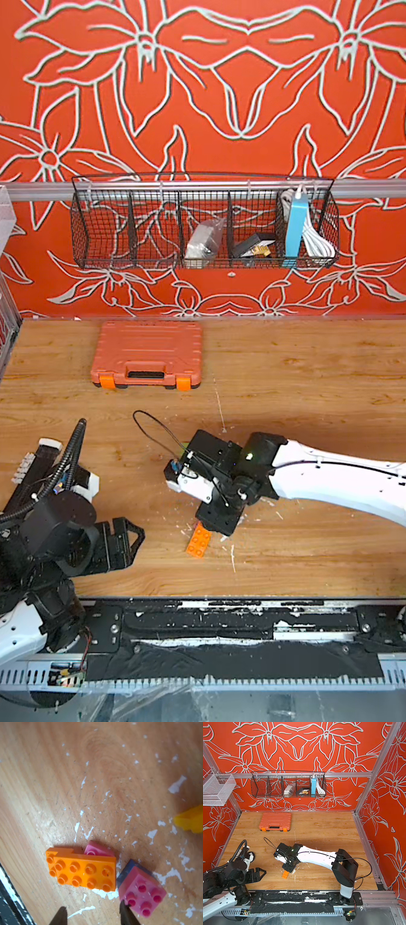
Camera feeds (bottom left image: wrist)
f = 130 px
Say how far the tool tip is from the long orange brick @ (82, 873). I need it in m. 0.041 metres from the fingertips.
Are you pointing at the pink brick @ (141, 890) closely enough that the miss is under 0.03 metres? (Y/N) N.
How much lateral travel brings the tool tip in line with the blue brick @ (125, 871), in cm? About 3.4 centimetres right, I think.
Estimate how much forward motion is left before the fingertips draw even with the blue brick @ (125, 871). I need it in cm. Looks like 5.6 centimetres.
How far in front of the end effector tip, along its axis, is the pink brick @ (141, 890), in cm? 2.5 centimetres more.
